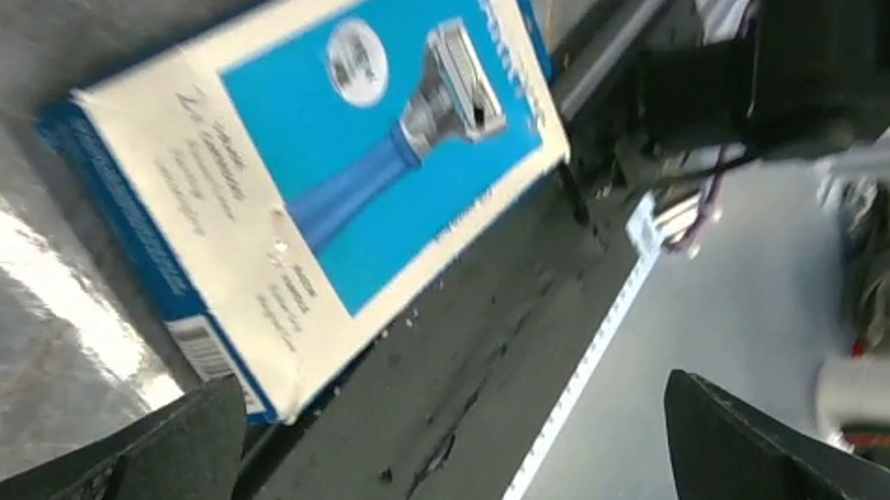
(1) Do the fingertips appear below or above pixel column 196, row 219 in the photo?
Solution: Below.
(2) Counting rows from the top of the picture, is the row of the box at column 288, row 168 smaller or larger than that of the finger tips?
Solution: Smaller.
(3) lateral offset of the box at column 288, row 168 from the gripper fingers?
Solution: Left by 2.1 inches.
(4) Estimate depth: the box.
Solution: 9.2 inches.
